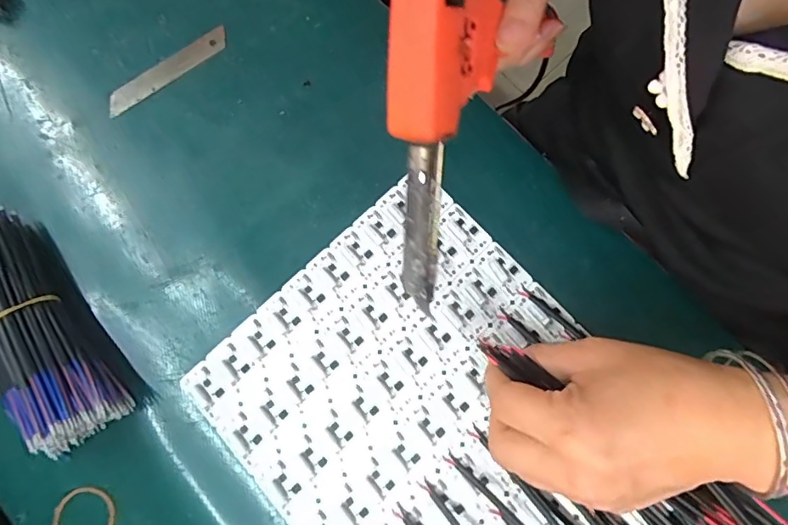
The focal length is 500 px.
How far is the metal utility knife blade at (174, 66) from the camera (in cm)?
35.0
